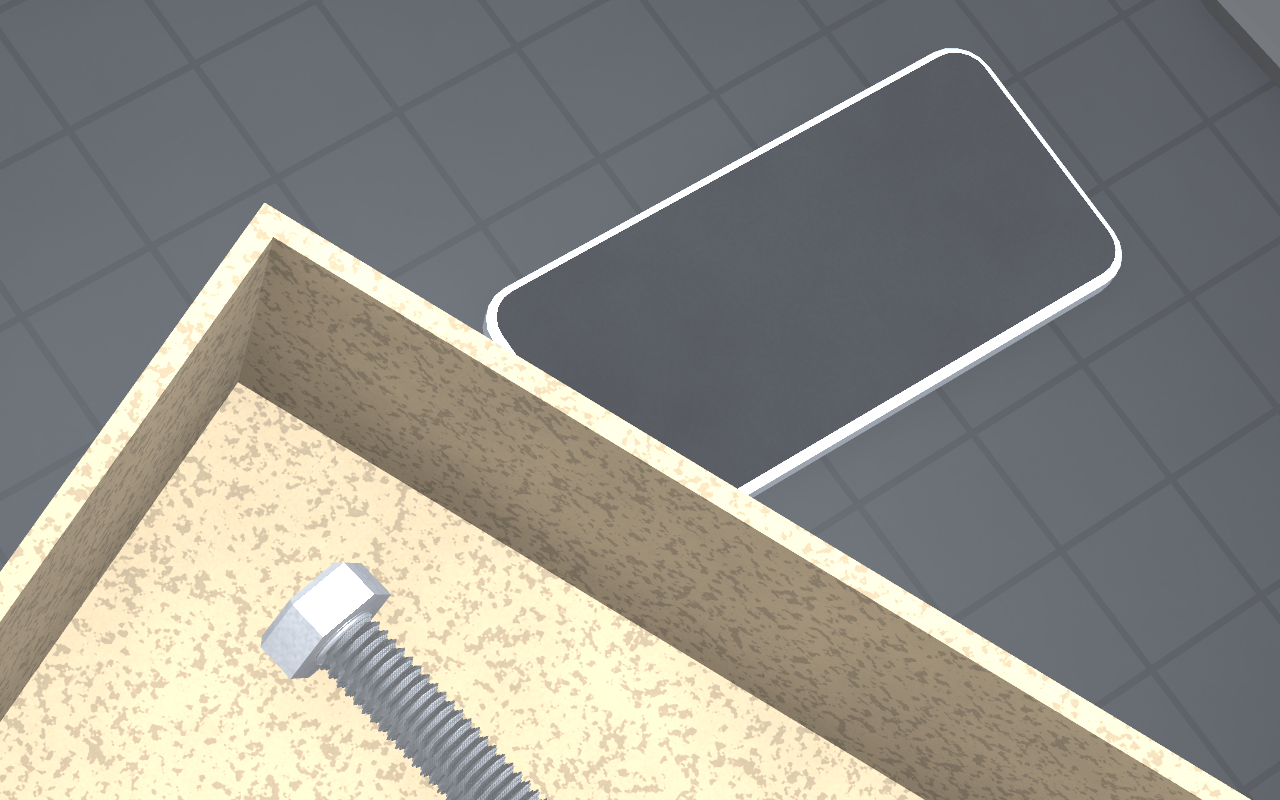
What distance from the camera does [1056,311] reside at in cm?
87.6

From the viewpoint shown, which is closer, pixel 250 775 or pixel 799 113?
pixel 250 775

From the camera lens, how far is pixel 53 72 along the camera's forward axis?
0.858 metres

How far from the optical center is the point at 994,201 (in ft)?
2.895

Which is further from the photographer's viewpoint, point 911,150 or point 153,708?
point 911,150

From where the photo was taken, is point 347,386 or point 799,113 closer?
point 347,386

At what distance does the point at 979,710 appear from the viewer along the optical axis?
0.777m

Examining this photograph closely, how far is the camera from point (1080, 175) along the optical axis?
35.40 inches

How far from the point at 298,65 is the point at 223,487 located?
0.107m

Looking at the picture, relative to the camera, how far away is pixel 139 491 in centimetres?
79.2

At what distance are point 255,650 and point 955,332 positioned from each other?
0.176m

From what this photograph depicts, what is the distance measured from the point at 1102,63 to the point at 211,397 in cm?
23.8

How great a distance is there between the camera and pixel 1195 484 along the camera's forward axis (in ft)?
2.862

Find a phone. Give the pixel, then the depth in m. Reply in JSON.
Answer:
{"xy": [821, 276], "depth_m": 0.866}

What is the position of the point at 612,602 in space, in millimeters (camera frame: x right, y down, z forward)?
(-6, 44, 826)

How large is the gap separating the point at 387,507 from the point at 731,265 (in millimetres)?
98

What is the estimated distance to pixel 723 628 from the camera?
0.808m

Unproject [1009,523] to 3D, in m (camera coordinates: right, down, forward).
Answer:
(0.083, 0.028, 0.859)
